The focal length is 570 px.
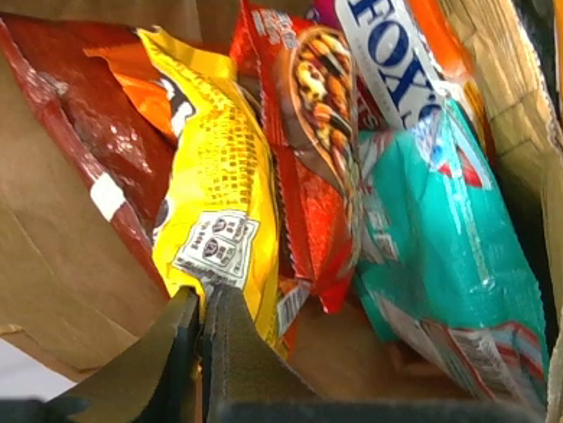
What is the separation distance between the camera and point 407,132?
8.55 inches

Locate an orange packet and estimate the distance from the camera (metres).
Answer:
(381, 19), 0.263 metres

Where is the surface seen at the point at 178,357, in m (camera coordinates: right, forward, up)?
(-0.018, 0.096, -0.025)

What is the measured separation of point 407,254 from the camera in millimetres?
230

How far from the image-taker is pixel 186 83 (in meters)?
0.199

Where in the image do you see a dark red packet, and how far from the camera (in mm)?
(78,113), 234 mm

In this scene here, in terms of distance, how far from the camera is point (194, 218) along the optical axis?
0.162 meters

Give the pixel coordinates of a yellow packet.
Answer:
(218,171)

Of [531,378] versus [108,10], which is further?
[108,10]

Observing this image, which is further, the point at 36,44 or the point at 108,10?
the point at 108,10

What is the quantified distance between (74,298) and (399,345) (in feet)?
0.629

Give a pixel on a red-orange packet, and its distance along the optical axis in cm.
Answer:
[309,120], 20.4 cm

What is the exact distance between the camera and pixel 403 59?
257mm

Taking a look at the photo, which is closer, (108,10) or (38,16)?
(38,16)

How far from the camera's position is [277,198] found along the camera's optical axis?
0.192m

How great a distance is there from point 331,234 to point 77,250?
0.156 m

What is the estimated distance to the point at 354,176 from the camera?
21.1cm

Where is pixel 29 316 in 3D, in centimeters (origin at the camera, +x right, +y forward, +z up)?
(-11.1, 23.9, -4.6)

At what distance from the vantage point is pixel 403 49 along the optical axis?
25.6 centimetres

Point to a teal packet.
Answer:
(439, 236)

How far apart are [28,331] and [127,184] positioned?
0.075 metres

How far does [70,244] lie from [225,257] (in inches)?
6.72
